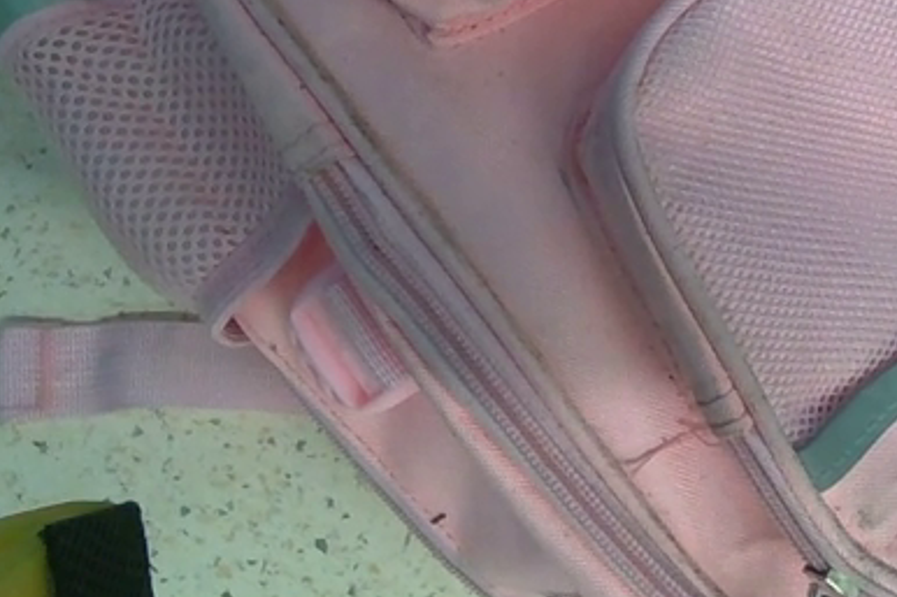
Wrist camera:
Seen from the wrist camera, the student bag at (521, 270) is offset from the fingertips by 1.1cm to the left.
